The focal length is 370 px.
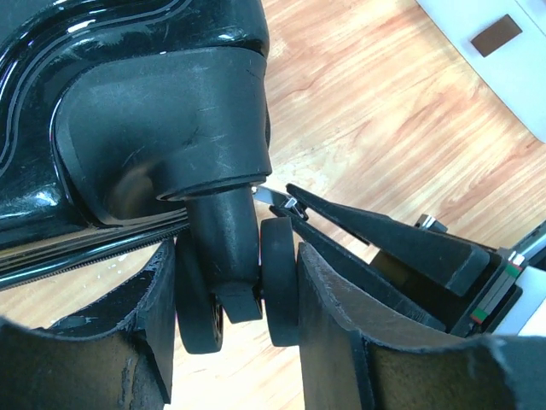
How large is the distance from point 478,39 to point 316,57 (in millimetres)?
152

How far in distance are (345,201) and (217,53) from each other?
26.7 cm

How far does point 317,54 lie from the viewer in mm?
361

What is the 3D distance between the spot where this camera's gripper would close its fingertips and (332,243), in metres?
0.078

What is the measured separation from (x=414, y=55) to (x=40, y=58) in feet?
1.192

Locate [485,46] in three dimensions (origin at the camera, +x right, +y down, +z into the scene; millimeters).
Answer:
(200, -150, 362)

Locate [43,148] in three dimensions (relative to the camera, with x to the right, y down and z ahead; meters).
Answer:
(-0.067, -0.017, 0.103)

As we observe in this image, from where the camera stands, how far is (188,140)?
0.110m

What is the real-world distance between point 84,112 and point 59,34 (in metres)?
0.024

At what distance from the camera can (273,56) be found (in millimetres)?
352

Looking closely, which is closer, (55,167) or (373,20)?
(55,167)

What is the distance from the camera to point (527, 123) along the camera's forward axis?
392 mm

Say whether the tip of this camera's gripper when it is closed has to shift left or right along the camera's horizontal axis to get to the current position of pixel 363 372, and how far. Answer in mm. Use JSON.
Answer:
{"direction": "right", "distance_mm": 28}

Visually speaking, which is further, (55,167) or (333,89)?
(333,89)

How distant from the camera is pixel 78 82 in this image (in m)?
0.103

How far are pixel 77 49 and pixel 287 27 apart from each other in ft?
0.953

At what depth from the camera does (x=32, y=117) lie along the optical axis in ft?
0.337

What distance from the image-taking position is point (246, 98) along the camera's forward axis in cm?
11.4

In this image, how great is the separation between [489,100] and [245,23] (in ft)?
1.205

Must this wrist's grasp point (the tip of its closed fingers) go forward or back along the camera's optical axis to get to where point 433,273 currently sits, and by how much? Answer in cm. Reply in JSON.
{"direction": "forward", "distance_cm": 2.1}

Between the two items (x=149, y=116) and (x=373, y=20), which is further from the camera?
(x=373, y=20)

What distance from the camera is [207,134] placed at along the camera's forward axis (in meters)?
0.110

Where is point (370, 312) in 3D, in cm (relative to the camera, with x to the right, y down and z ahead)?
(2.2, 2.4, 8.4)

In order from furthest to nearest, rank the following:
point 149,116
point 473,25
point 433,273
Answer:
1. point 473,25
2. point 433,273
3. point 149,116

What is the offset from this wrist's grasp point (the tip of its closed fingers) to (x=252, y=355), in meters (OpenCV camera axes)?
(-0.006, 0.118, 0.185)

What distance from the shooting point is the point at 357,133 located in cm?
36.4

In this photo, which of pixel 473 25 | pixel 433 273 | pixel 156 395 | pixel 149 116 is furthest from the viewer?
pixel 473 25
